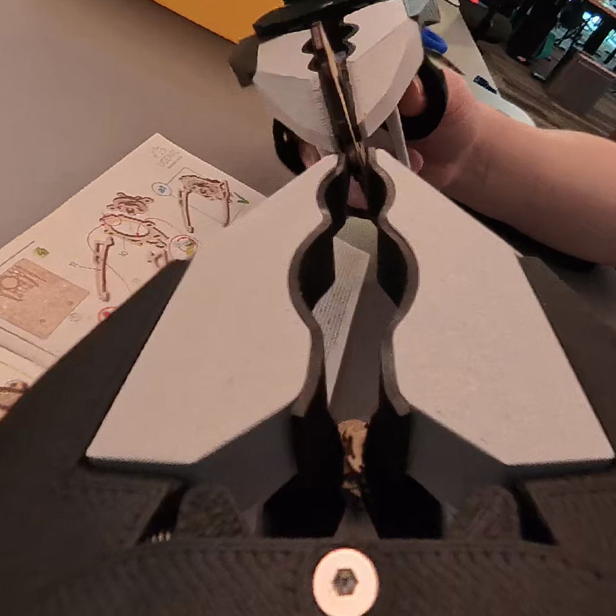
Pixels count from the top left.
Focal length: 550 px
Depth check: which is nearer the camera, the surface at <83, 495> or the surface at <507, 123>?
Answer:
The surface at <83, 495>
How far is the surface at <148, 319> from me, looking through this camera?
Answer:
8.9 cm
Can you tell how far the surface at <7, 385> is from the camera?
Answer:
17.9 cm
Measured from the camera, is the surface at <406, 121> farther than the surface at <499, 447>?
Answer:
Yes
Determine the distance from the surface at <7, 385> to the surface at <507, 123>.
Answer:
32.9 cm
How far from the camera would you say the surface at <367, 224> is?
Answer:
34.6 cm
